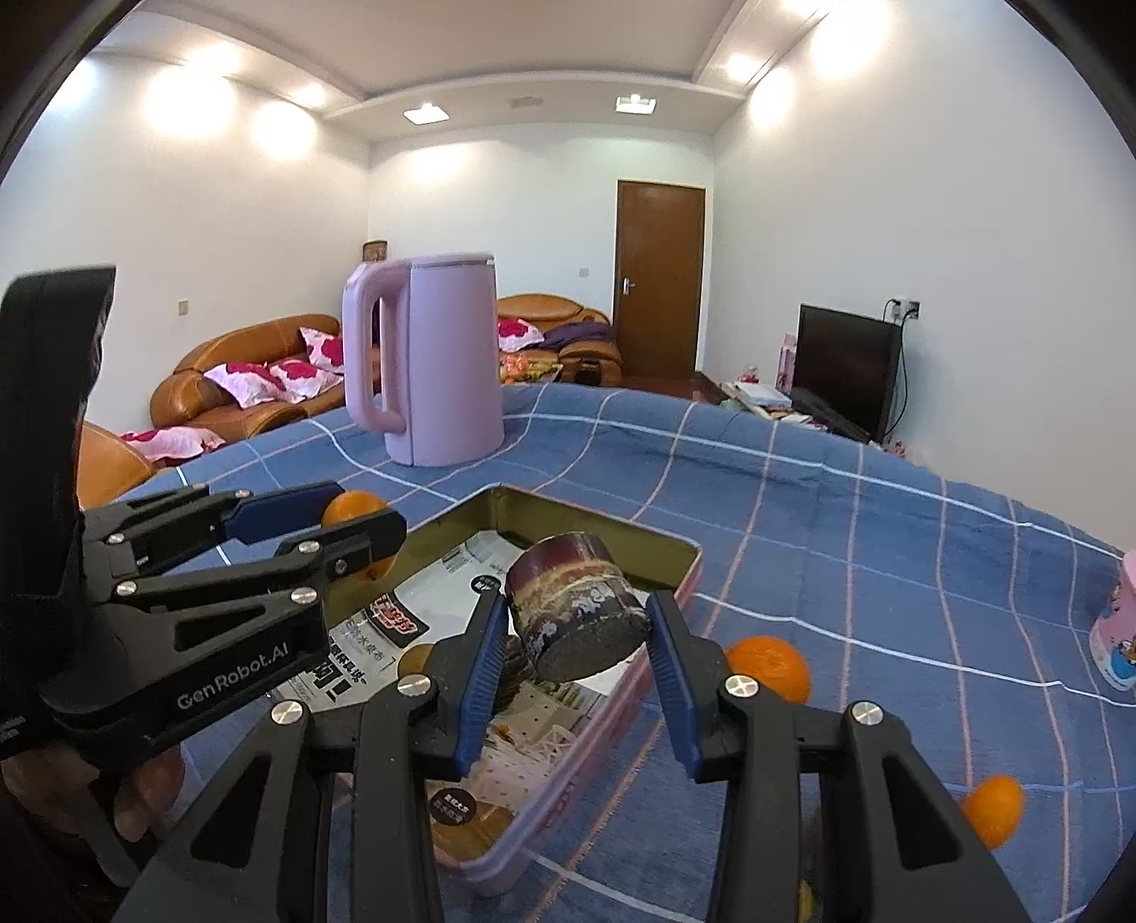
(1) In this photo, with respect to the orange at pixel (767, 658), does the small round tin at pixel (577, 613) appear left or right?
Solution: left
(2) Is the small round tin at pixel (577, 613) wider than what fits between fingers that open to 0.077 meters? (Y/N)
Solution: N
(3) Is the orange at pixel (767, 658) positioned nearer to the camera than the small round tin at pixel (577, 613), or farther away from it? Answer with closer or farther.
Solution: farther
